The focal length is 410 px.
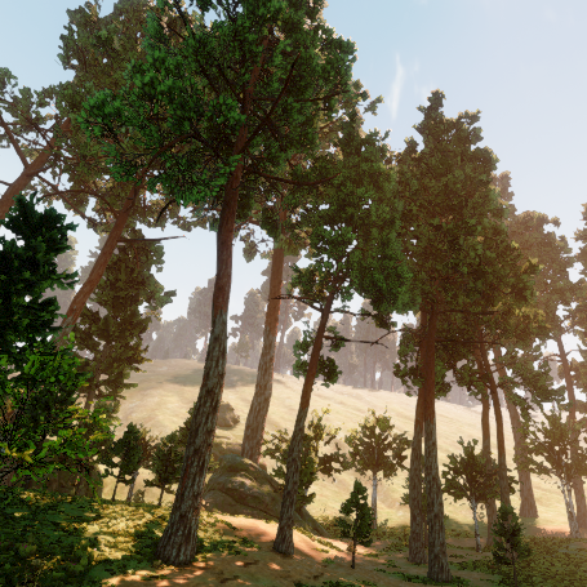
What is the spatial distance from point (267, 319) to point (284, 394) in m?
42.2

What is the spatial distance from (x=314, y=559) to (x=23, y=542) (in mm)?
11721

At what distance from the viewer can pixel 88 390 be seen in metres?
33.9

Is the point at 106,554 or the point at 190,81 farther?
the point at 190,81

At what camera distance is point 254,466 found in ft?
96.9

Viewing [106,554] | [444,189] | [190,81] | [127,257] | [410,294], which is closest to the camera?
[106,554]

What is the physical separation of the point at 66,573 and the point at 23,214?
43.8 feet

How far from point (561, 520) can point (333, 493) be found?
67.4ft

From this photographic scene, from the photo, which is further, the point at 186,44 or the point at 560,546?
the point at 560,546

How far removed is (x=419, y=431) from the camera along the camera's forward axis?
86.1 feet

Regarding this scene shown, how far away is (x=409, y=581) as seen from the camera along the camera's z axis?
17778 mm

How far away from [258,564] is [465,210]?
69.3 ft

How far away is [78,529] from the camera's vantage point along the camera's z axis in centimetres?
1297

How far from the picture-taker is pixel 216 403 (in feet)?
49.7

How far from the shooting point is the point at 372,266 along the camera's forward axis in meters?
21.1

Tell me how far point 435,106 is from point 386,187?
36.6ft

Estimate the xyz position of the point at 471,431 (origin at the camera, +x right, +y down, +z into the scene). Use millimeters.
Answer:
(32369, 25245, 72978)

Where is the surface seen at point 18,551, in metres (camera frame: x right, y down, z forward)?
(-7.21, 6.79, 10.45)

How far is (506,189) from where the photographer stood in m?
53.3

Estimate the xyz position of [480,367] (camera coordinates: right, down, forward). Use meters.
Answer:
(14.99, 5.98, 32.54)

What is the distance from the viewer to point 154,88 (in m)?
15.2

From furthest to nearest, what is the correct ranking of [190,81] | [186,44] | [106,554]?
[186,44] > [190,81] > [106,554]

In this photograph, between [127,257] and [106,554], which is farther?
[127,257]
